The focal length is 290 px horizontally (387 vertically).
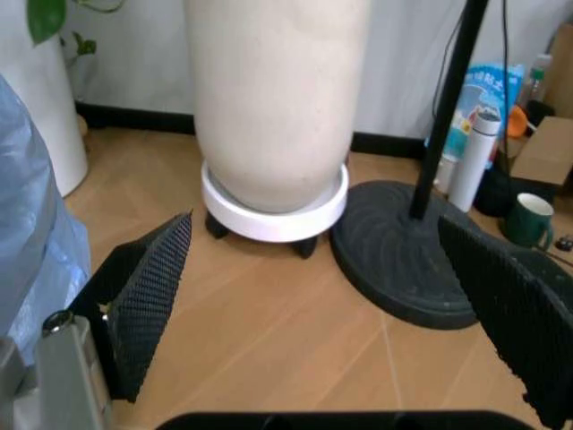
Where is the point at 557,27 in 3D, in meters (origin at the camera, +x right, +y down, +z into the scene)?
(0.851, -0.442, 0.904)

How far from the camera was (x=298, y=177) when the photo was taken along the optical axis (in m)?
0.605

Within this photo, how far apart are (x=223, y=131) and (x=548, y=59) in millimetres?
993

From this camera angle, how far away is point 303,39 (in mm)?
485

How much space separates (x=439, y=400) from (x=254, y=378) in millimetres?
329

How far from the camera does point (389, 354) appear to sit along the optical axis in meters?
0.562

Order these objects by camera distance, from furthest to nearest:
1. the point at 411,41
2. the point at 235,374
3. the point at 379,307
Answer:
the point at 411,41
the point at 379,307
the point at 235,374

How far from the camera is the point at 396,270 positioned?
2.114ft

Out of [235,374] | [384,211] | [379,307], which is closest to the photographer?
[235,374]

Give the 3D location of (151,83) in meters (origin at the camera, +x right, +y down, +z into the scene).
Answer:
(-0.500, -0.371, 1.073)

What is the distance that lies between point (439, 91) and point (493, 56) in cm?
17.7

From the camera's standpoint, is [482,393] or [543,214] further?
[543,214]

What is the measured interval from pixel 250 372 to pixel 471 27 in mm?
637

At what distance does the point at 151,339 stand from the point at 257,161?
1.664 feet

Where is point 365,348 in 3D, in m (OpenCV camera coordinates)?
(0.159, 0.195, 0.569)

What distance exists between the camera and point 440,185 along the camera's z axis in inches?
37.09

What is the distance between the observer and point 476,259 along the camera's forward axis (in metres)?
0.093

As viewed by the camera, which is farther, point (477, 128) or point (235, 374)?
point (477, 128)

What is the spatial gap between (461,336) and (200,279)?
571 millimetres

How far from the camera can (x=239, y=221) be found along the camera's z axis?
2.149 ft

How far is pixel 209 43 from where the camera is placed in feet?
1.705

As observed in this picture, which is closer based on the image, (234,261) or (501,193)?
(234,261)

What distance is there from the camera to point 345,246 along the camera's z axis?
2.287 feet
